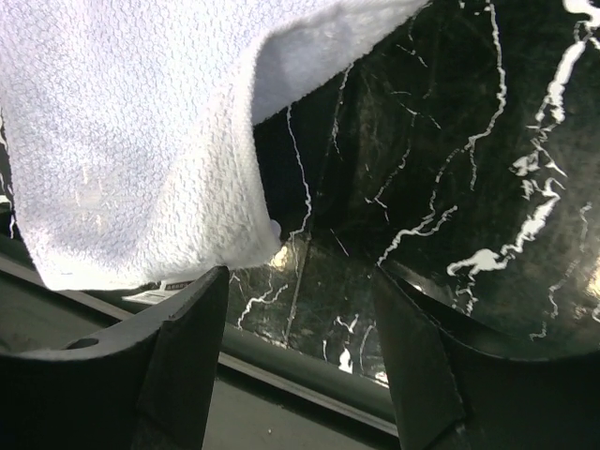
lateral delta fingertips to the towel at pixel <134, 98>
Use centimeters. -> 8.2 left
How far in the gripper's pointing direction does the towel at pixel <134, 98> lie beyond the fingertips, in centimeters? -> 8.5
